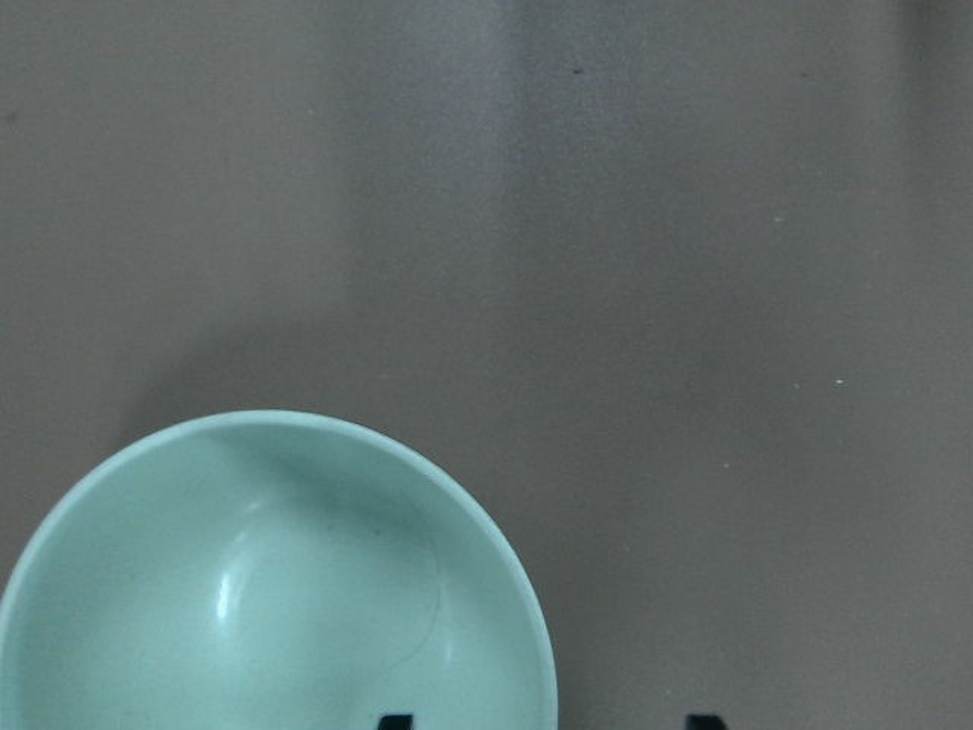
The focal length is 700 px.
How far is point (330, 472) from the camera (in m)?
0.20
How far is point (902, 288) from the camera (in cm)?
21.6
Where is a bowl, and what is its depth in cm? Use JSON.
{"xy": [259, 569], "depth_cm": 21.4}
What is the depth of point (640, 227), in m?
0.22
